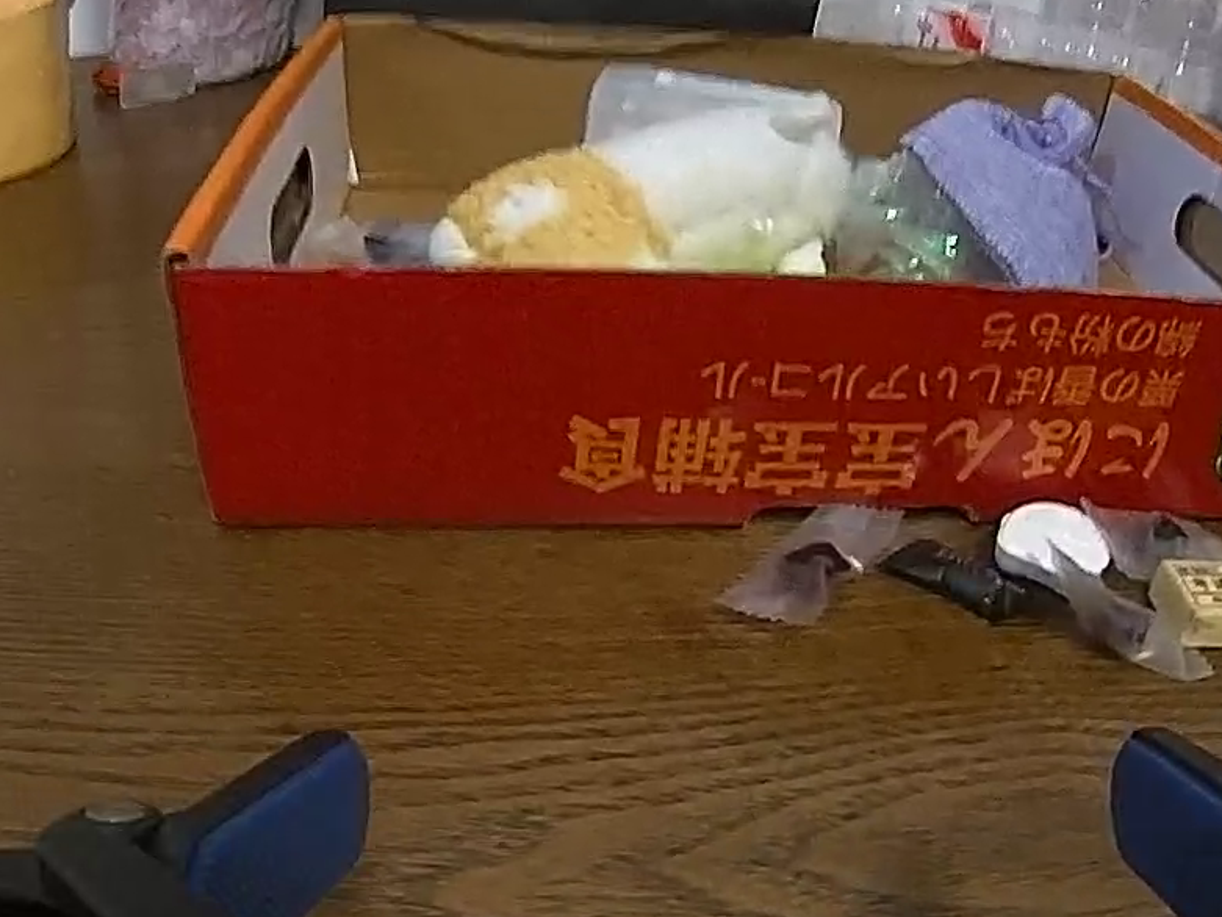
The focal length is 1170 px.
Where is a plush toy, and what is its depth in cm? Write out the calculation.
Position in the image: (712, 191)
Edges: (476, 184), (845, 192)
Apparent size = √((845 - 476)² + (192 - 184)²) = 369 px
Actual size ≈ 10.4 cm
Distance from the camera = focal length · actual size / apparent size = 1170 · 10.4 / 369 = 33.0 cm
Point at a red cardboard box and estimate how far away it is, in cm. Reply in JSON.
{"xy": [346, 396], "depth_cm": 24.8}
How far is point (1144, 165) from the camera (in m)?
0.45
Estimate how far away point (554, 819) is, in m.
0.21
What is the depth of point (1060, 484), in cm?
29.6
